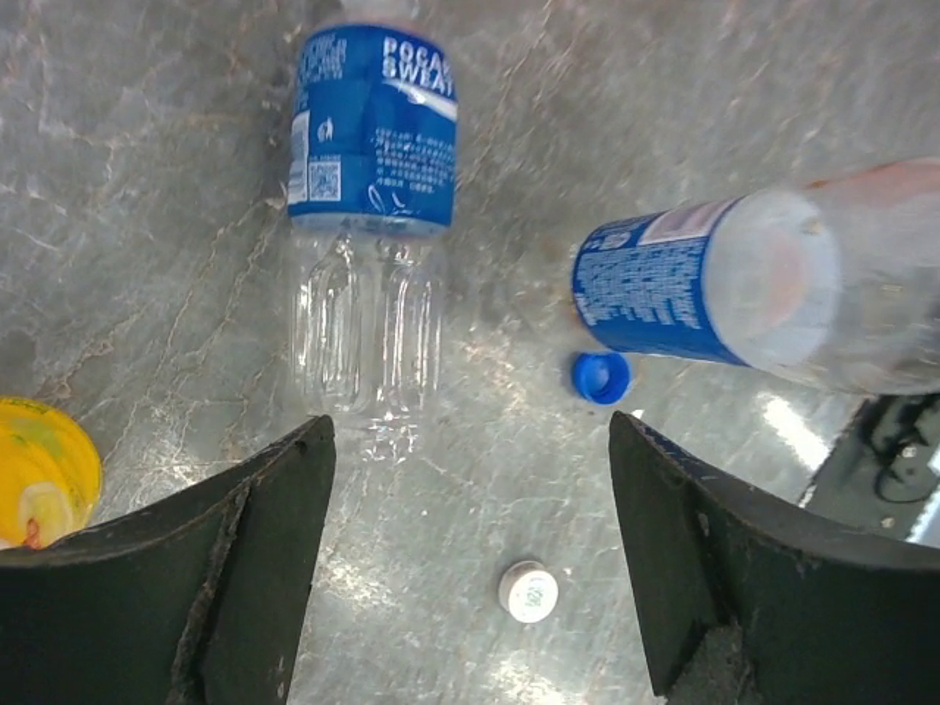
With the gripper as reference, the white cap at pixel (526,586) sits to the right.
To grasp the blue cap at pixel (602,375), the jaws have to slide right.
To be in line with the blue label at pixel (373,132), the fingertips should slide 3.6 cm to the left.
